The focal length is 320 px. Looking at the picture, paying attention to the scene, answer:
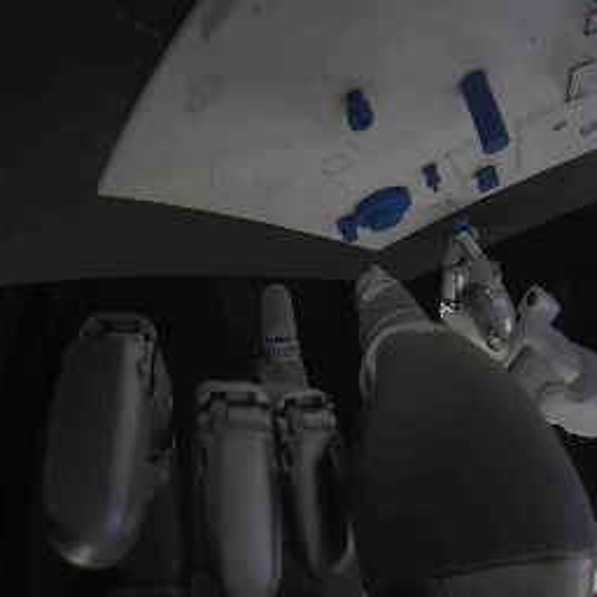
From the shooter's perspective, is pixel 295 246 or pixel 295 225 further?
pixel 295 246

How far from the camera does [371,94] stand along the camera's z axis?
153 mm

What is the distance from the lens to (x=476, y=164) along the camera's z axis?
265mm

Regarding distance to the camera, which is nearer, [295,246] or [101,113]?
[101,113]

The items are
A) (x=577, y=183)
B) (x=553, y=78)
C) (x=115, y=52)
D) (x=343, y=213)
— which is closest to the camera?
(x=115, y=52)

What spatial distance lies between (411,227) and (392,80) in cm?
29.3

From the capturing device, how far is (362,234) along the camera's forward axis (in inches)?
15.59

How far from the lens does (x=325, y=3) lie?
0.335 feet

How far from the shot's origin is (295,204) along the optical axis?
27.2 cm

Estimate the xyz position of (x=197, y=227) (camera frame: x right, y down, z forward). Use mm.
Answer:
(-88, -50, 266)

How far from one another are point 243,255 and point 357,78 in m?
0.233

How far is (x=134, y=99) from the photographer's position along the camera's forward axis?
0.138 meters

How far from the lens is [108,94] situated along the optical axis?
0.424 ft

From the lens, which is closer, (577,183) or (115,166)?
(115,166)

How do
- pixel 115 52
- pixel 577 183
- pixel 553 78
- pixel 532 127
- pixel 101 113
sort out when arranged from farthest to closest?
pixel 577 183
pixel 532 127
pixel 553 78
pixel 101 113
pixel 115 52

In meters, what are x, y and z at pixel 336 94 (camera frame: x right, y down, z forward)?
(0.017, -0.084, 0.149)

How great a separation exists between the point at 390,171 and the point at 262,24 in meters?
0.185

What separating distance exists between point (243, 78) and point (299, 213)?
0.506 ft

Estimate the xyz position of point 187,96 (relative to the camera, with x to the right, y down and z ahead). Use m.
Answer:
(-0.056, -0.079, 0.141)

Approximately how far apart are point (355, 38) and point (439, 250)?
56.0 centimetres

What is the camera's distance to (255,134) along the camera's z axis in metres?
0.180

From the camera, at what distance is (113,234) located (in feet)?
0.745

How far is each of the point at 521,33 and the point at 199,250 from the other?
29.4 cm
